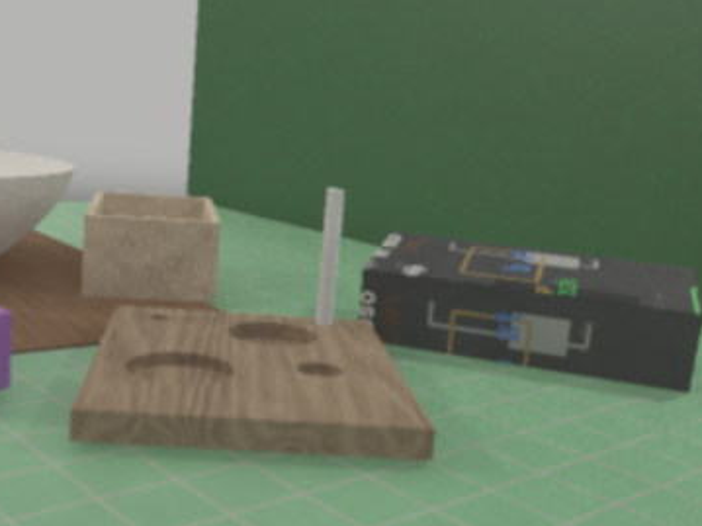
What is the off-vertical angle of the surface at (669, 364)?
~8 deg
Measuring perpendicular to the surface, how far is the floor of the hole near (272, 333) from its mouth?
~0.8 centimeters
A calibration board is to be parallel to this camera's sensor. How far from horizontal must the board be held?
~80 deg
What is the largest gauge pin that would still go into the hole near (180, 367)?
~4.4 centimeters
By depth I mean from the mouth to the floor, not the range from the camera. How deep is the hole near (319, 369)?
~0.5 centimeters
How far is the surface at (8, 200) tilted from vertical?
~27 deg
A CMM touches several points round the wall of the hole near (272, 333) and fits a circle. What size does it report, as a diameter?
~4.3 centimeters
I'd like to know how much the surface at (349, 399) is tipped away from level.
~0 deg
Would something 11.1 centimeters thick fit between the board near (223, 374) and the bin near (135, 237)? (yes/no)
No
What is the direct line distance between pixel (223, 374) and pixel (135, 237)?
~16.7 centimeters
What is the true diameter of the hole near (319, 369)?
~2.0 centimeters
